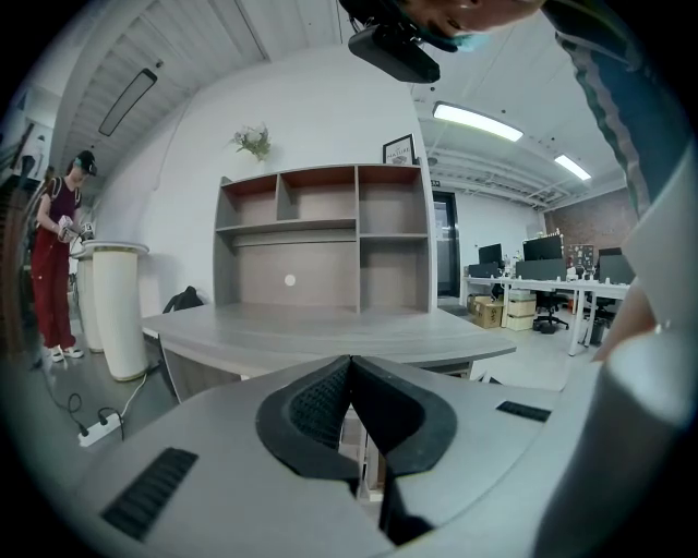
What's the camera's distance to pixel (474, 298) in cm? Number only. 254.5
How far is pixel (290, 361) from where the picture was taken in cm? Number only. 25.1
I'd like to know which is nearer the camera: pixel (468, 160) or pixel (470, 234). pixel (468, 160)
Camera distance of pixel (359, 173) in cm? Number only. 60.8
